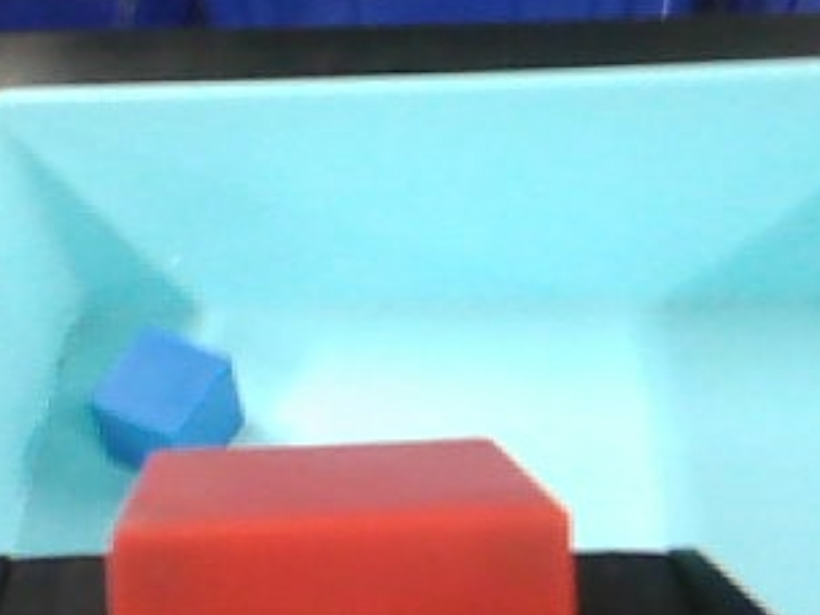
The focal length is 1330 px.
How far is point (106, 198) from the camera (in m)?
0.445
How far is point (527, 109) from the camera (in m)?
0.408
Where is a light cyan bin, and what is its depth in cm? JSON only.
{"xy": [786, 314], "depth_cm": 45.7}
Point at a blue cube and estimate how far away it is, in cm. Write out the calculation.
Pixel: (168, 395)
Edges: (92, 409), (234, 375)
Size in pixels = √((234 − 92)² + (409 − 375)²) = 146 px
Physical size ≈ 4.5 cm
Depth = focal length × physical size / size in pixels = 1330 × 4.5 / 146 = 41.0 cm
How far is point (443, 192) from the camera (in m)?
0.434
